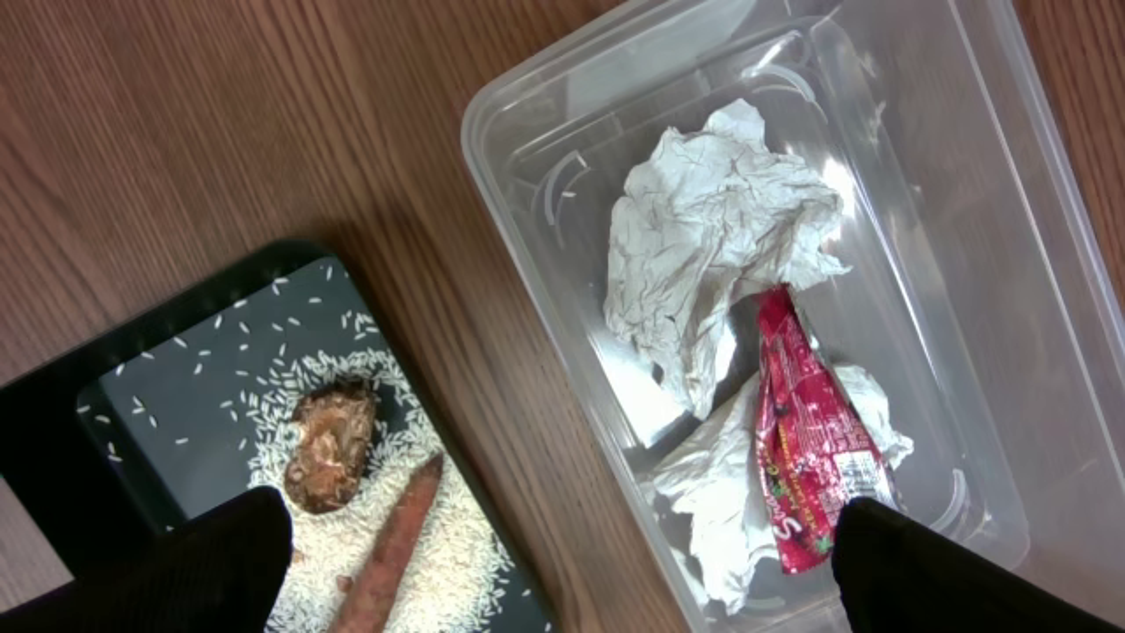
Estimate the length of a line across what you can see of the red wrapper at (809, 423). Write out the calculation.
Actual span ≈ 4.8 cm
Opposite edges: (756, 437), (855, 413)
Apparent span = √((855 - 756)² + (437 - 413)²) = 102 px
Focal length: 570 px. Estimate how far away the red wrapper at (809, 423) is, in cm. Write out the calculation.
Depth = focal length · actual span / apparent span = 570 · 4.8 / 102 = 26.8 cm
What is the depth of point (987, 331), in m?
0.280
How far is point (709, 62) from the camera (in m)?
0.281
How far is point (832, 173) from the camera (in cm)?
29.5
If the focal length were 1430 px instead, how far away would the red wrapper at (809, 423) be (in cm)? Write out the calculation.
Depth = focal length · actual span / apparent span = 1430 · 4.8 / 102 = 67.3 cm
